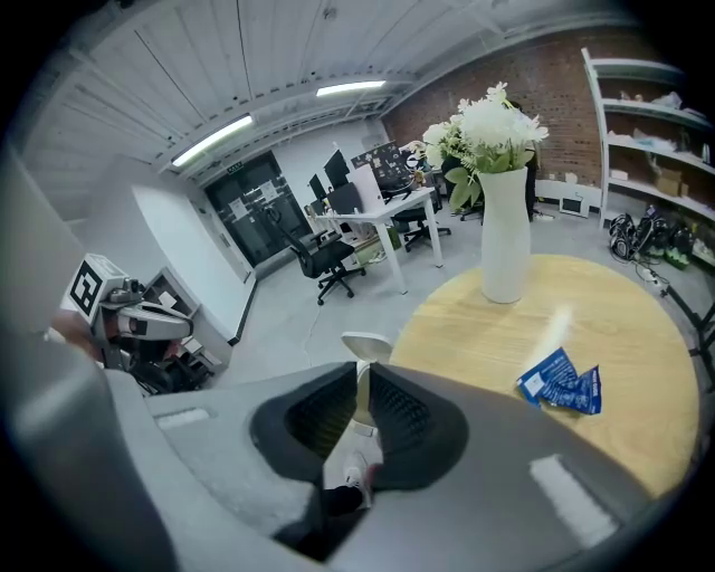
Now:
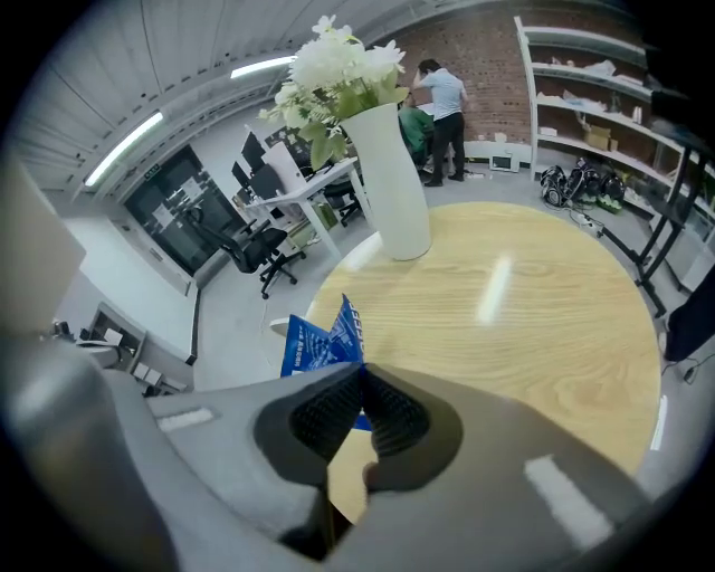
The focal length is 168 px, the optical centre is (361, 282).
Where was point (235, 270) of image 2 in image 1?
[296, 272]
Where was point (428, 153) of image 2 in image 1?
hidden
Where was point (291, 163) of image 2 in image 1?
[373, 185]
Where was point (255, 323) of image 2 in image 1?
[305, 324]
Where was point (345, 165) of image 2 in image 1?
[423, 194]
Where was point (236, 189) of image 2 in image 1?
[311, 199]
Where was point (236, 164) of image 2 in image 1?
[315, 177]
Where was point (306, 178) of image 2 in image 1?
[384, 200]
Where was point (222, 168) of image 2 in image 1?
[299, 177]
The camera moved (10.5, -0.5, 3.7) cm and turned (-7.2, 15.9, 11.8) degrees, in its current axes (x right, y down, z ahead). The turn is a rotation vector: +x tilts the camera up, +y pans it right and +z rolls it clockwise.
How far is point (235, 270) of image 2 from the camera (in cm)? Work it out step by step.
In image 1: (296, 272)
Lens distortion: too large to triangulate
Estimated depth ≈ 268.1 cm
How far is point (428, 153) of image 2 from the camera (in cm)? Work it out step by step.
In image 1: hidden, so can't triangulate
Estimated depth ≈ 184.7 cm
